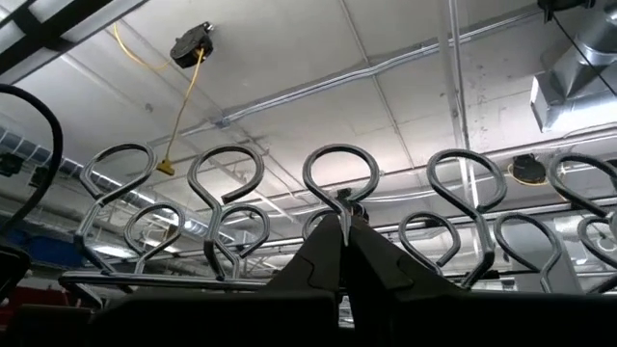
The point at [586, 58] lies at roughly 184.1 centimeters from the camera.
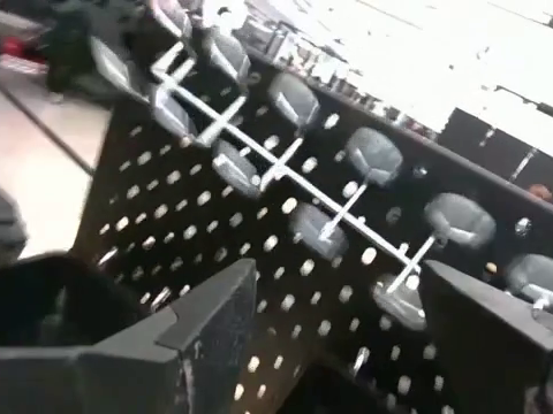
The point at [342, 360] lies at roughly 21.0 centimeters from the camera.
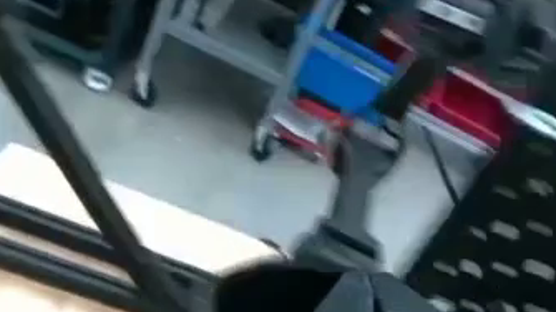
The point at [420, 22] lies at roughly 36.0 centimeters from the camera.
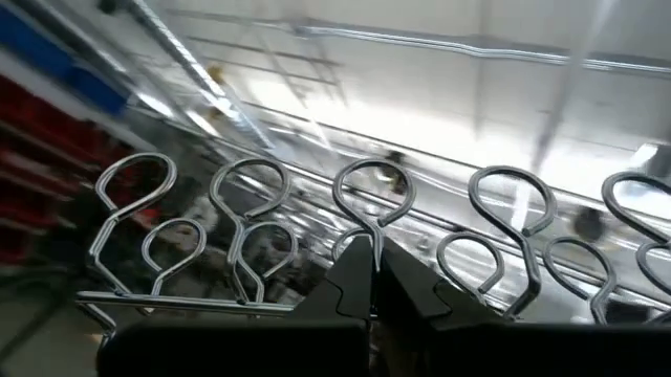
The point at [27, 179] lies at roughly 261.0 centimeters from the camera.
